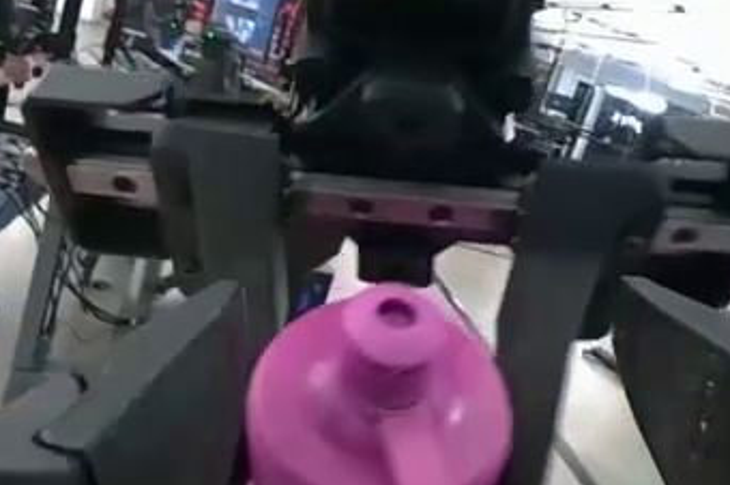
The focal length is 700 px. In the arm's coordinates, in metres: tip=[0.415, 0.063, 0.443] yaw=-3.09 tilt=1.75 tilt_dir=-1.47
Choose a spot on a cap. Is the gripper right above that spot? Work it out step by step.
Cap: at (381, 370)
Spot straight below the gripper: (426, 344)
Error right in the picture ≈ -0.006 m
Error up in the picture ≈ -0.004 m
Picture right, in the arm's axes = (cos(yaw), sin(yaw)) = (cos(-3.09), sin(-3.09)) = (-0.999, -0.052)
Picture up, in the arm's axes = (-sin(yaw), cos(yaw)) = (0.052, -0.999)
Move = error right × picture right + error up × picture up = -0.006 × (-0.999, -0.052) + (-0.004) × (0.052, -0.999) = (0.006, 0.004) m
Target = tip + move = (0.415, 0.063) + (0.006, 0.004) = (0.421, 0.067) m
Distance to move = √(0.006² + 0.004²) = 0.007 m
Lined up (within 0.02 m)? 0.007 < 0.02, so yes
